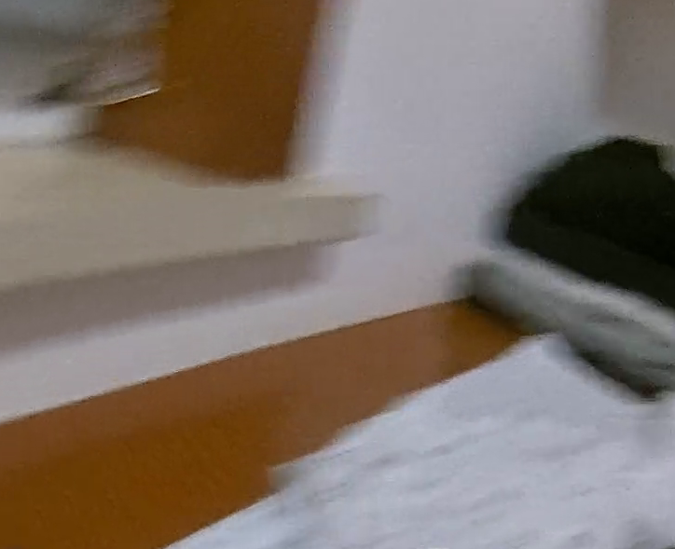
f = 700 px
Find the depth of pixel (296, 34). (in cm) I'd estimate 36 cm.
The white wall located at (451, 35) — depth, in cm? Maybe 52 cm.
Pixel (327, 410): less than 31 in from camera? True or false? true
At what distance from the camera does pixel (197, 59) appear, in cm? That's 34 cm.
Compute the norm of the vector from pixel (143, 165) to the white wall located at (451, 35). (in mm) Approximately 282 mm.
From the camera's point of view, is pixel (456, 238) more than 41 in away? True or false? false
